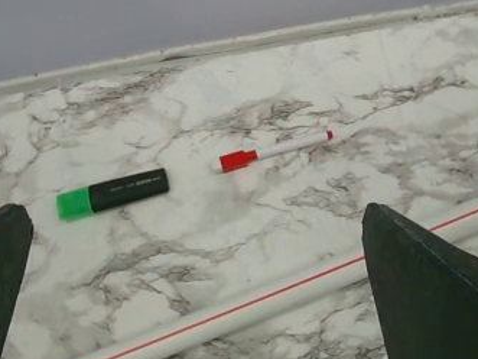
- From the jaws, how far left or right is the green highlighter at (x=90, y=200), in metres? Answer in a sentence.
- The lateral shift required before the jaws line up with the green highlighter at (x=90, y=200) is 0.113 metres left.
- Tell me the sideways offset of the red marker at (x=237, y=159) relative to the end effector. Answer in metres. Answer in a sentence.
- Measured left/right from the fingertips, the red marker at (x=237, y=159) sits 0.022 metres right.
- If the end effector travels 0.12 metres straight along where it's pointed, does it stop short of the red marker at (x=237, y=159)?
- Yes
